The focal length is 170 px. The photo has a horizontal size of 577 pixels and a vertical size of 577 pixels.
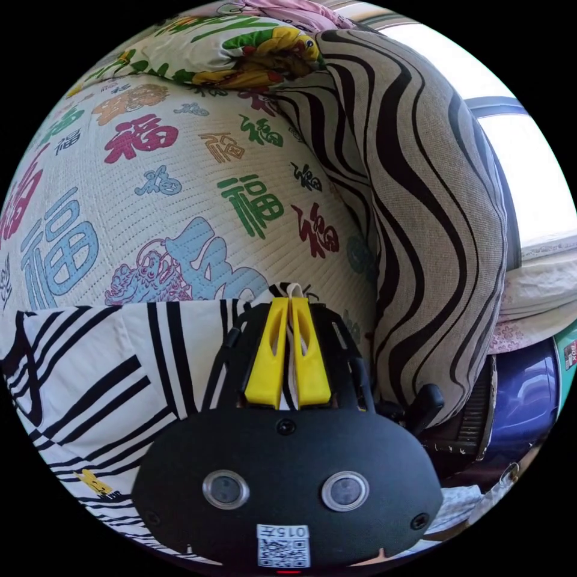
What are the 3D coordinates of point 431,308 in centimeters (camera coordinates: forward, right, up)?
(22.3, 23.4, -2.3)

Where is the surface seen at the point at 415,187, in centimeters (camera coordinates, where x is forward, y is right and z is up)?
(17.6, 18.0, 15.7)

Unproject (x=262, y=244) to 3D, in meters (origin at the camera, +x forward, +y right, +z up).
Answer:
(0.271, -0.049, 0.084)

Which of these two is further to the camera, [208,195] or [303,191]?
[303,191]

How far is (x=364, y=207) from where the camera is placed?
41.8 cm

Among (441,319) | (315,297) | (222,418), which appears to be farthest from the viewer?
(315,297)

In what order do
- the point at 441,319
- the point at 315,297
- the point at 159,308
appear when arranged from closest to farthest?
the point at 159,308
the point at 441,319
the point at 315,297

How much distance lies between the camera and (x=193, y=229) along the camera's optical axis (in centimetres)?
20.2

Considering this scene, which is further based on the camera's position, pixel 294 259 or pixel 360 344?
pixel 360 344

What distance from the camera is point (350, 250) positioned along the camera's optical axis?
0.441 meters

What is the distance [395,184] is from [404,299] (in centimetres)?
19.8

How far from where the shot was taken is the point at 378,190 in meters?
0.237

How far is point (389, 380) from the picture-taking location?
0.335m

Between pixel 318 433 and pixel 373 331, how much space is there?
475mm

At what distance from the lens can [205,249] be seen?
0.211 metres

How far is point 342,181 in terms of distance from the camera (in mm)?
408

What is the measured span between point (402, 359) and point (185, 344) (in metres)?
0.390

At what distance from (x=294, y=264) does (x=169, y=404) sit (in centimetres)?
29.3

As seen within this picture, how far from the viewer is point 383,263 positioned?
306 millimetres

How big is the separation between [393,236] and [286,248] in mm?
191

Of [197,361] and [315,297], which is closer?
[197,361]

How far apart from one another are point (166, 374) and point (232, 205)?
26.4 centimetres

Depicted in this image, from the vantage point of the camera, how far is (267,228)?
28.3cm
